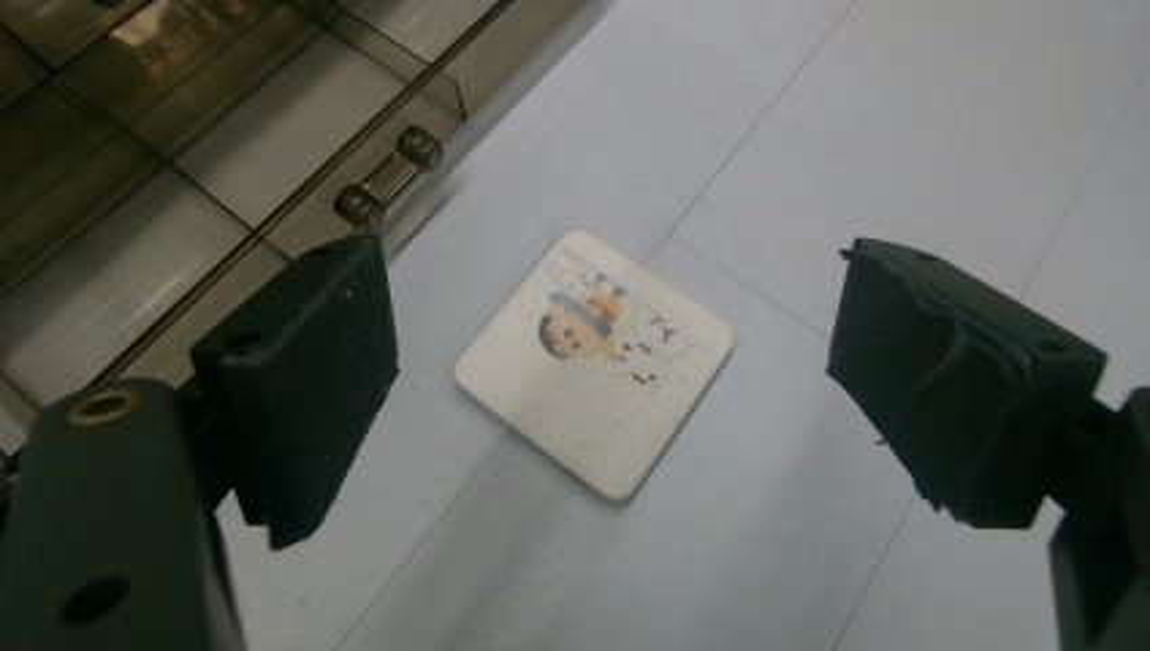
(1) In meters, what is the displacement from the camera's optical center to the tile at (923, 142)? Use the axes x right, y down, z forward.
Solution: 0.112, -0.058, 0.186
